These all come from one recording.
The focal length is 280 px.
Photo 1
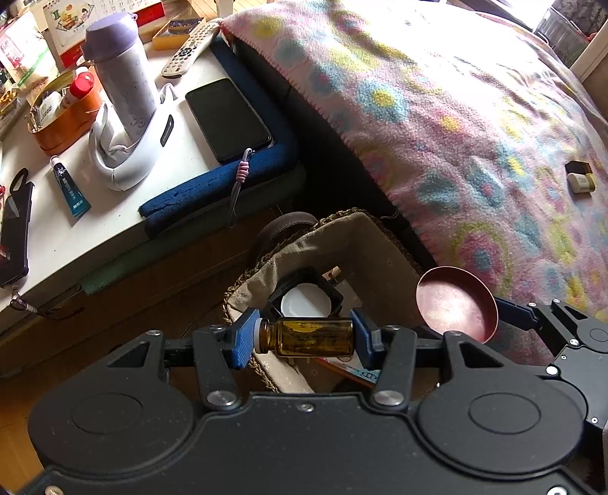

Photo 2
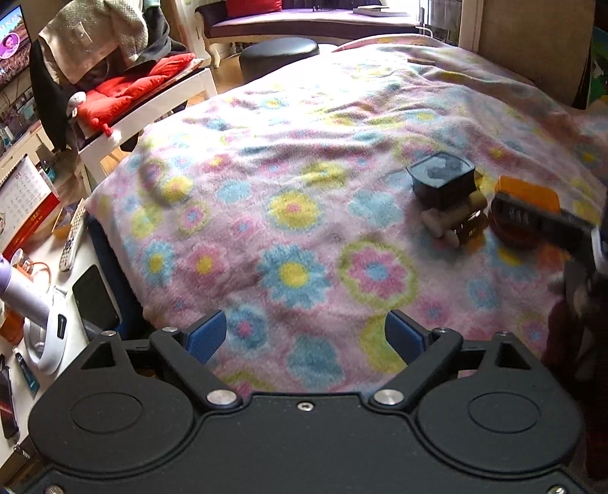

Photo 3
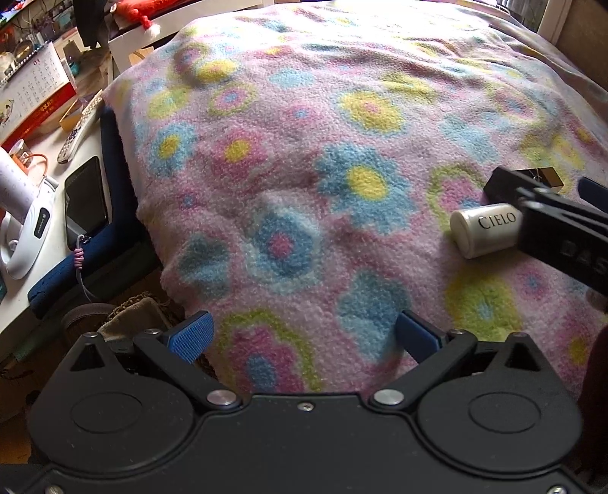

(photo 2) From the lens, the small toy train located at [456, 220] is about 261mm away.
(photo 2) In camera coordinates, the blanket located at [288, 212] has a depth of 306mm.
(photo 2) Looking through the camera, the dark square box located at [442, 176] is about 255mm away.
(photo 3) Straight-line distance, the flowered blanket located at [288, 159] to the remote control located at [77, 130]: 463mm.
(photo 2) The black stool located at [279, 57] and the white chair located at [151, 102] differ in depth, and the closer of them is the white chair.
